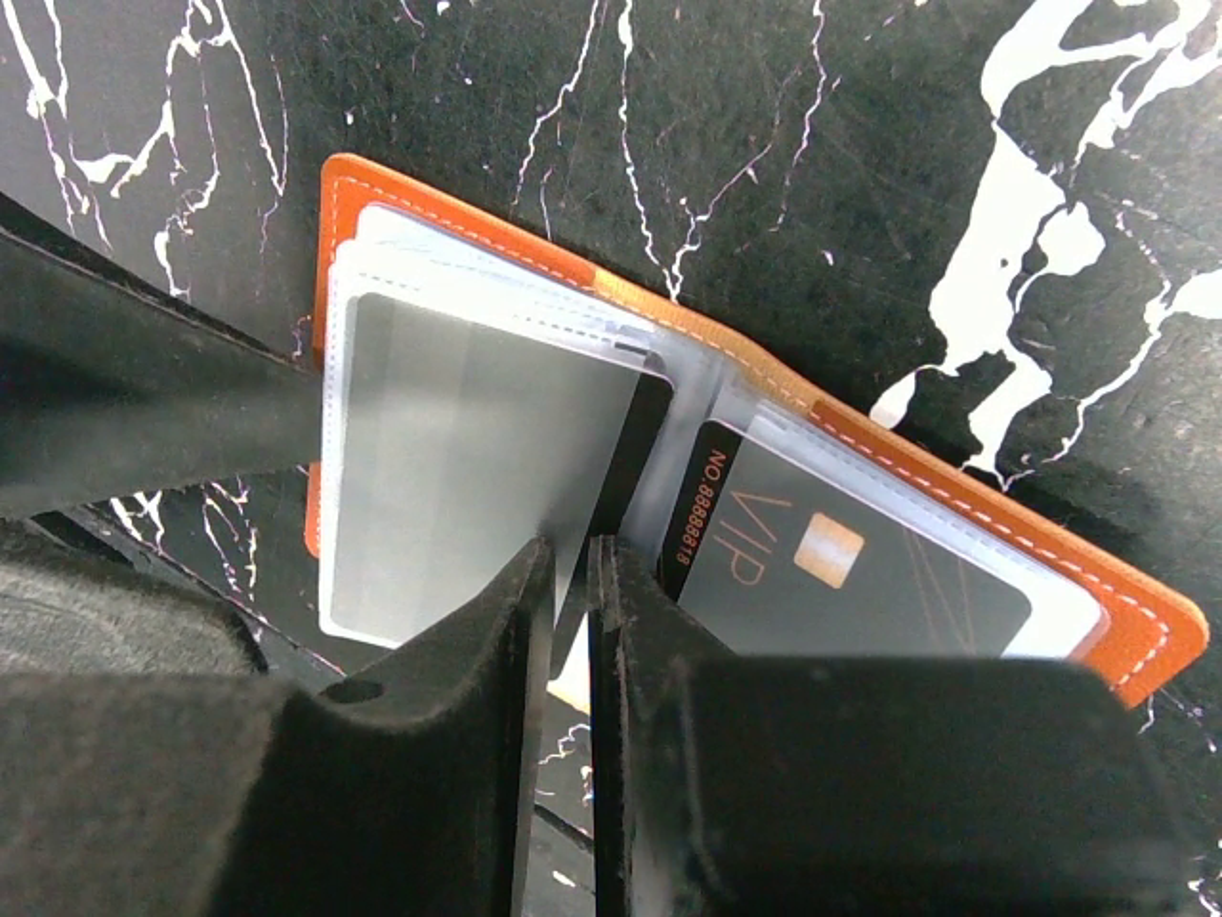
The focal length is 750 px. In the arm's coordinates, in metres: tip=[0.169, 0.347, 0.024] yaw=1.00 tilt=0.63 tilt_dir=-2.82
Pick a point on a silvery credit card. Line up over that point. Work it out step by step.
Silvery credit card: at (478, 478)
Going straight down, the gripper lands at: (571, 550)
Offset right in the picture ≈ -0.015 m
Offset up in the picture ≈ 0.016 m
Picture right, in the arm's axes = (cos(yaw), sin(yaw)) = (cos(1.00), sin(1.00)) = (0.540, 0.841)
Picture up, in the arm's axes = (-sin(yaw), cos(yaw)) = (-0.841, 0.540)
Move = offset right * picture right + offset up * picture up = -0.015 * (0.540, 0.841) + 0.016 * (-0.841, 0.540) = (-0.022, -0.004) m
New position = tip + move = (0.169, 0.347) + (-0.022, -0.004) = (0.147, 0.343) m
Distance to move = sqrt((-0.022)^2 + (-0.004)^2) = 0.022 m
Already lined up (within 0.02 m)? 0.022 >= 0.02, so no
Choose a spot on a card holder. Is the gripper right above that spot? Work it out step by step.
Card holder: at (1127, 621)
Going straight down, the gripper lands at: (571, 550)
Offset right in the picture ≈ 0.092 m
Offset up in the picture ≈ 0.016 m (measured in the arm's xy plane; from this camera angle, the point appears below the landing spot)
Picture right, in the arm's axes = (cos(yaw), sin(yaw)) = (cos(1.00), sin(1.00)) = (0.540, 0.841)
Picture up, in the arm's axes = (-sin(yaw), cos(yaw)) = (-0.841, 0.540)
Move = offset right * picture right + offset up * picture up = 0.092 * (0.540, 0.841) + 0.016 * (-0.841, 0.540) = (0.036, 0.086) m
New position = tip + move = (0.169, 0.347) + (0.036, 0.086) = (0.205, 0.433) m
Distance to move = sqrt(0.036^2 + 0.086^2) = 0.093 m
Lined up (within 0.02 m)? 0.093 >= 0.02, so no
